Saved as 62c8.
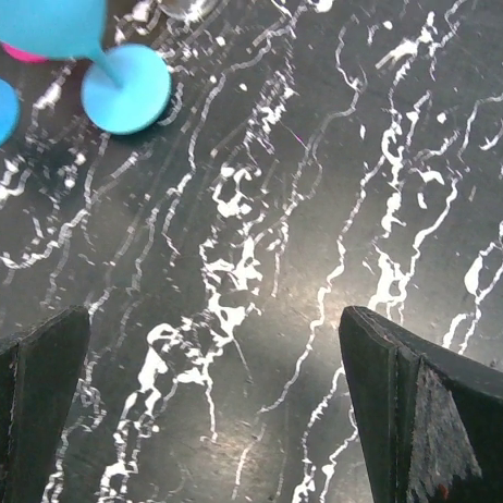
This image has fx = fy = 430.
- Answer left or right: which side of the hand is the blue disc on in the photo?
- left
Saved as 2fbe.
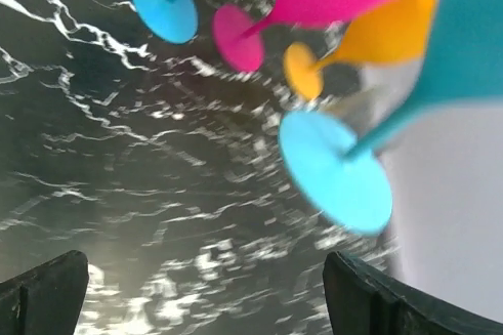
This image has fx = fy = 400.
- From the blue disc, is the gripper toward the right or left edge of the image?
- left
